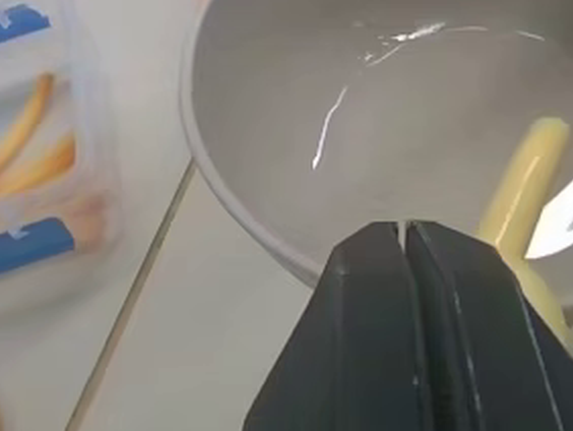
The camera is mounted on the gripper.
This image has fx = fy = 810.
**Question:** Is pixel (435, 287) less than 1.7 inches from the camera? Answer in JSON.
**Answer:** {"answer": false}

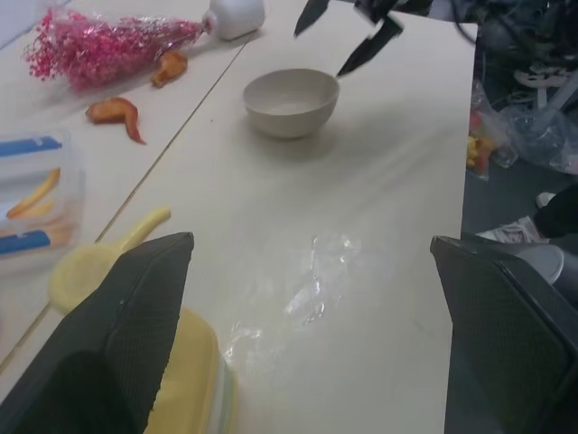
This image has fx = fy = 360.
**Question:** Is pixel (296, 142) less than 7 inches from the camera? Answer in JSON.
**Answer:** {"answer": false}

